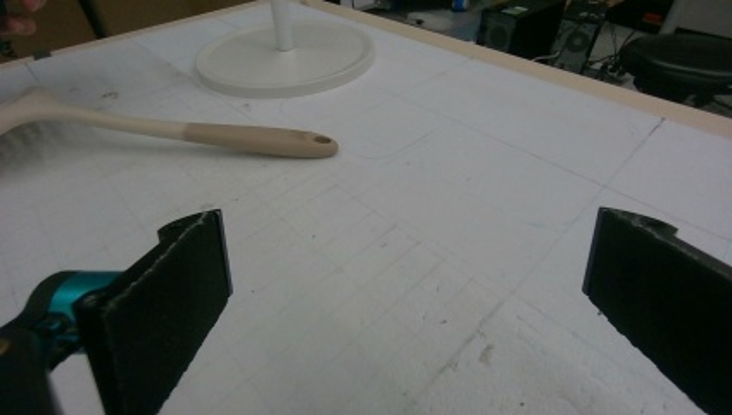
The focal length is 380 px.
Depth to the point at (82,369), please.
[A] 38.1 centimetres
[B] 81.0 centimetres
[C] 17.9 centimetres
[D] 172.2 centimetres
C
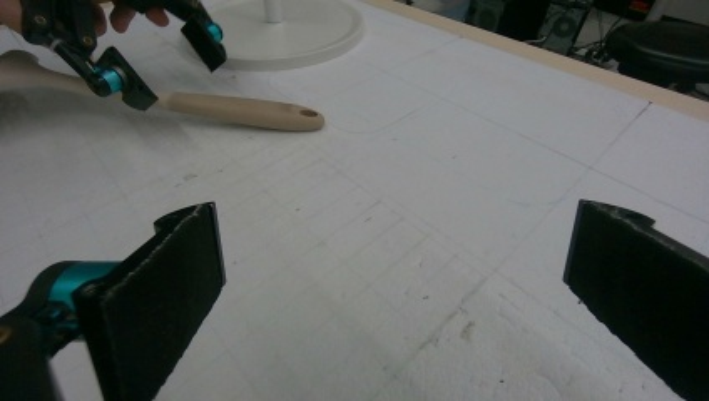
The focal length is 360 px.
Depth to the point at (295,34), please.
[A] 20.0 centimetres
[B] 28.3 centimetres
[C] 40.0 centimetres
C
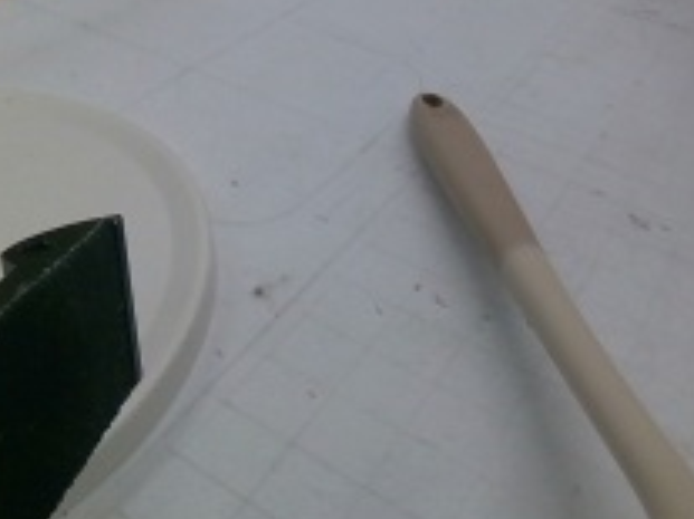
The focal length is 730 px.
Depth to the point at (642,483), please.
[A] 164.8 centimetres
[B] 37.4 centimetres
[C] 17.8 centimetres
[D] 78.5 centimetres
C
